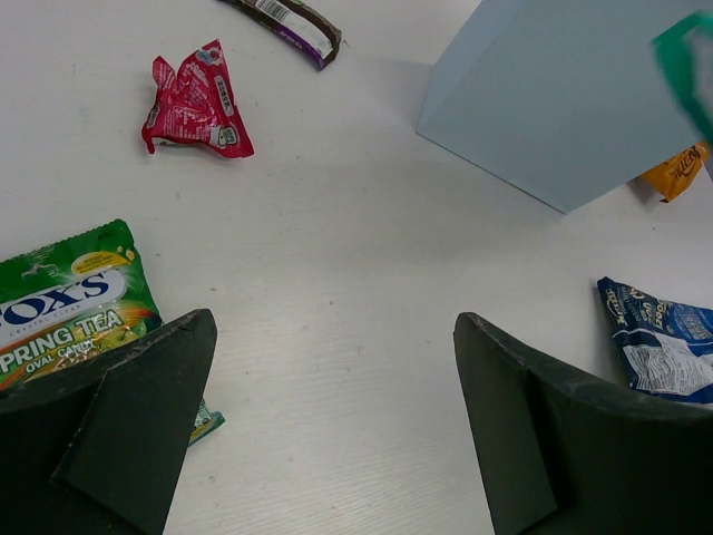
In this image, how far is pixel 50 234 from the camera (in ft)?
0.992

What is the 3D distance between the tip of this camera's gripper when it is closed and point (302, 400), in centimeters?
20.1

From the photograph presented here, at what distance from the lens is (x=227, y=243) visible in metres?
0.349

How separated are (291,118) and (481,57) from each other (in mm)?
176

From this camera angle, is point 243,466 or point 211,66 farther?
point 211,66

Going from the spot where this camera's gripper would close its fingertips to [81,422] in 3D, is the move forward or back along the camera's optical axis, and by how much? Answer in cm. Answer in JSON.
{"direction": "back", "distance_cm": 7.2}

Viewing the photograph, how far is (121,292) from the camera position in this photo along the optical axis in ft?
0.925

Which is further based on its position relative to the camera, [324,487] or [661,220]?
[661,220]

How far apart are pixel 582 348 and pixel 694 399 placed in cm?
11.9

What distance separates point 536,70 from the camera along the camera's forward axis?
351 millimetres

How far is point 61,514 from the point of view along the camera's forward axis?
76 millimetres

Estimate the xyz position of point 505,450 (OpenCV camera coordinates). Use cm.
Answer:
(3.6, 4.1, 10.0)

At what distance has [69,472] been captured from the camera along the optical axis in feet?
0.244

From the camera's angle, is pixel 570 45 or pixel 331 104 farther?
pixel 331 104

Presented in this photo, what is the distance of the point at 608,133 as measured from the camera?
1.238ft

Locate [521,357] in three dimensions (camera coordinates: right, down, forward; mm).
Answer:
(40, 19, 99)

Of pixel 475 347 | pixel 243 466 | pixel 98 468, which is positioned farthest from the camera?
pixel 243 466

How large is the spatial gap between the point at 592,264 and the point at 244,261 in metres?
0.396

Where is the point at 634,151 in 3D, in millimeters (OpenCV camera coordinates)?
(257, -108, 388)

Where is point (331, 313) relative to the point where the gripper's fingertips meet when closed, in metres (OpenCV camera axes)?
(-0.008, 0.018, 0.213)

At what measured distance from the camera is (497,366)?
0.347ft

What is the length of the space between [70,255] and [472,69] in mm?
344

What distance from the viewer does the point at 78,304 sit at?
0.876ft

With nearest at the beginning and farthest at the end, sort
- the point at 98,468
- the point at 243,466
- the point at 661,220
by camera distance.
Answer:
the point at 98,468 < the point at 243,466 < the point at 661,220

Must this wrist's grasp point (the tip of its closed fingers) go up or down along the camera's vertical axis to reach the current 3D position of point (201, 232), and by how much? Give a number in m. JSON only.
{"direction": "up", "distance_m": 0.048}

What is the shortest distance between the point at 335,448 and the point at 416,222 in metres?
0.219

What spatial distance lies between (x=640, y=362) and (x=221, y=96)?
1.486ft
